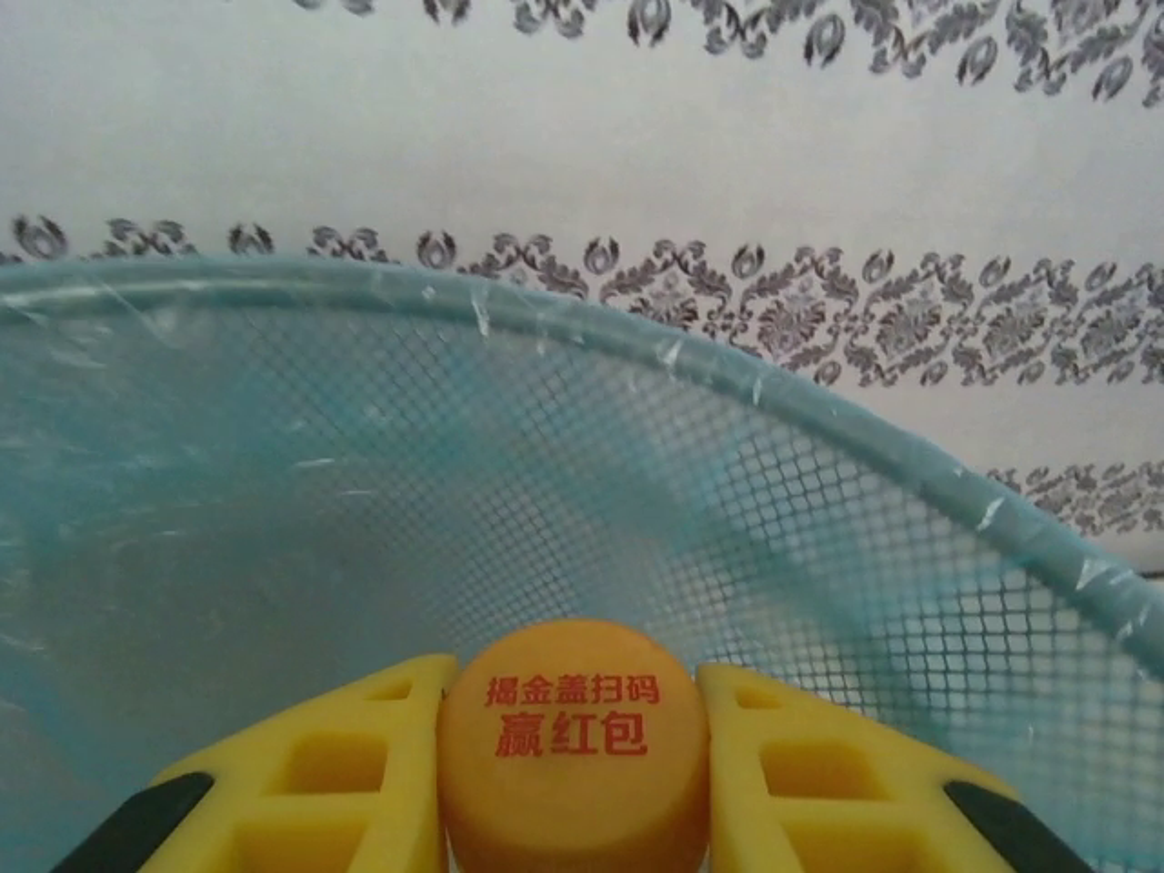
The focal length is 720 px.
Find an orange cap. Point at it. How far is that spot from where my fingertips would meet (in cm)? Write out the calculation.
Where the fingertips would meet: at (576, 703), depth ~ 9.4 cm
Orange cap: at (571, 732), depth ~ 7.3 cm
Forward = object depth - fingertip depth = 7.3 - 9.4 = -2.1 cm
Right of the fingertips ~ -0.1 cm
Down from the fingertips ~ -0.4 cm
Straight-line distance = sqrt(forward**2 + right**2 + down**2) = sqrt((-2.1)**2 + (-0.1)**2 + (-0.4)**2) = 2.1 cm
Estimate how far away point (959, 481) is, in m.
0.119
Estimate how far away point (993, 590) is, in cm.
11.7
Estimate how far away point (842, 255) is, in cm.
28.6
